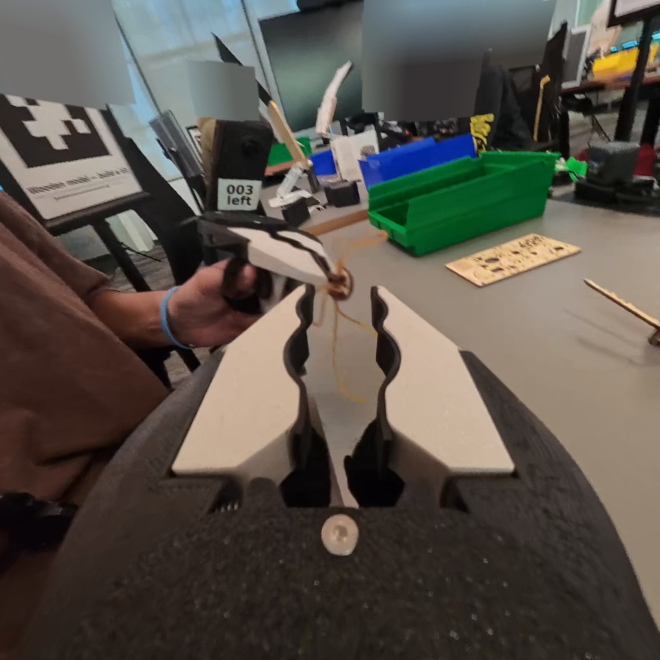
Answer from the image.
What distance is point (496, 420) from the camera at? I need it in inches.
2.8 in.

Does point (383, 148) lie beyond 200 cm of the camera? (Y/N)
N.

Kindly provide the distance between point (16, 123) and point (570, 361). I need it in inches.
29.7 in.

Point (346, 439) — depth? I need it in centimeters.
27.9 cm.

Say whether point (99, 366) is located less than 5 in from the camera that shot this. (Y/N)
N.

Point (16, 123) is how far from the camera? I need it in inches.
17.8 in.

